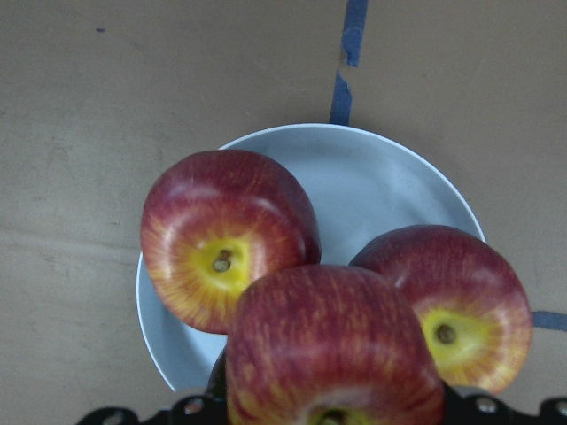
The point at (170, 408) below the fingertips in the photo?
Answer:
yes
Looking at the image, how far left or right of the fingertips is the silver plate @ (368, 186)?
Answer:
right 3cm
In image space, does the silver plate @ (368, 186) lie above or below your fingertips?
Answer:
above
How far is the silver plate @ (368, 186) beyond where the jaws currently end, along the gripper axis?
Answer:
6cm
